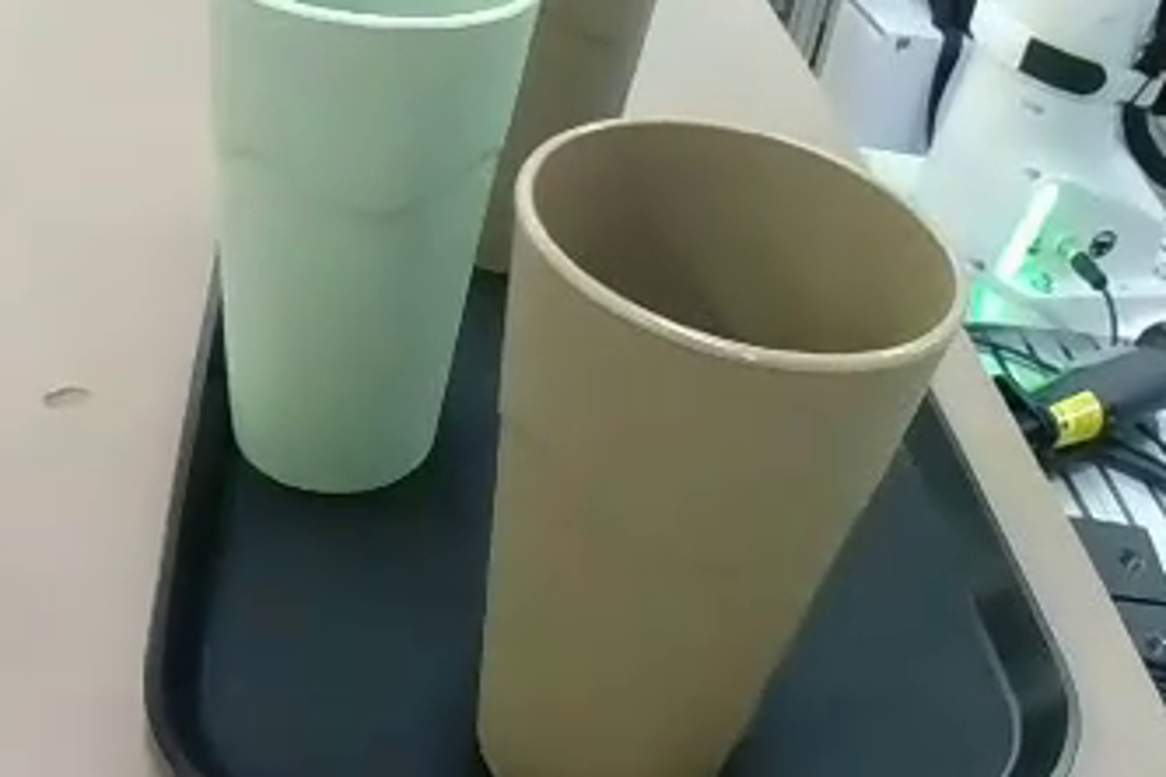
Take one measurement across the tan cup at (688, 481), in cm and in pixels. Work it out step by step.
True size: about 7.1 cm
Edges: (497, 464), (866, 498)
Size in pixels = sqrt((866 - 497)^2 + (498 - 464)^2) = 371 px
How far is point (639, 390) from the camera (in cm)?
20.5
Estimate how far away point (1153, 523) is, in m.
0.69
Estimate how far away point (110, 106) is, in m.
0.54
